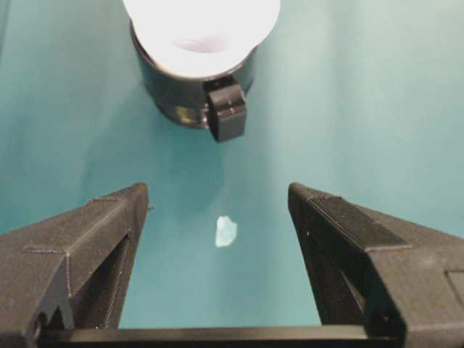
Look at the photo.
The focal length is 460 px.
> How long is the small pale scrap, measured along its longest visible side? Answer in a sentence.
In the real world, the longest dimension of the small pale scrap is about 2 cm.
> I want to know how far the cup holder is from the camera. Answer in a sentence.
The distance between the lens and the cup holder is 25 cm.
